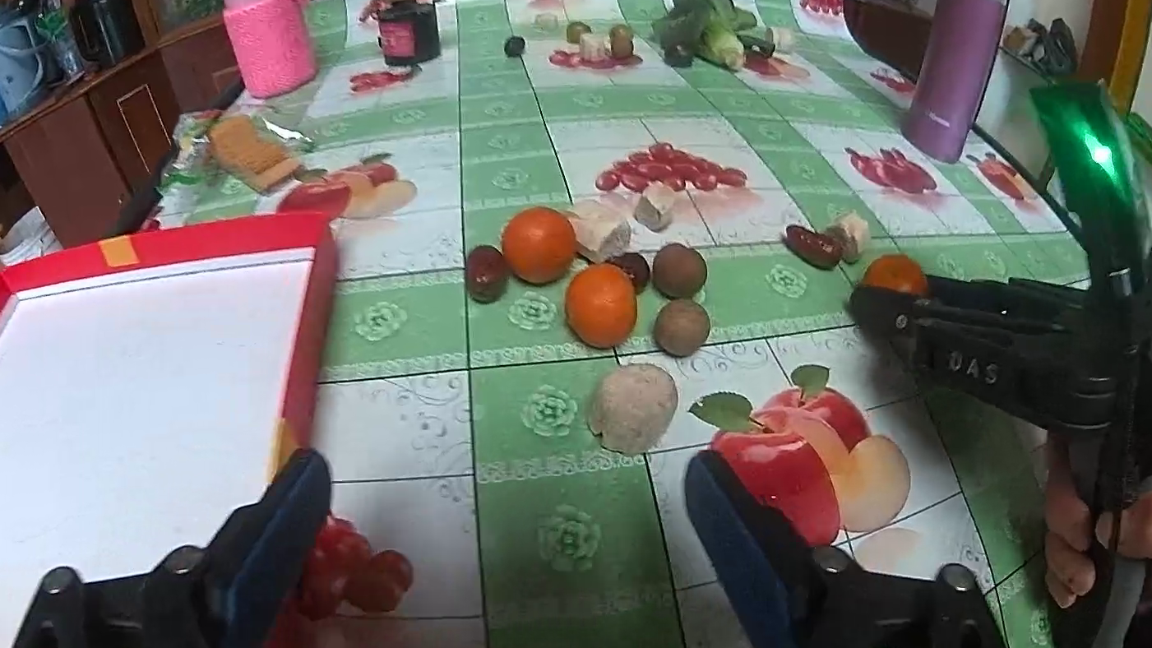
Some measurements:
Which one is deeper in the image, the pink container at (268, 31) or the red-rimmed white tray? My answer is the pink container.
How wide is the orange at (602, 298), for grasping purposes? Approximately 1.0 in.
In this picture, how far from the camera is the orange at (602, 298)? 7.2 in.
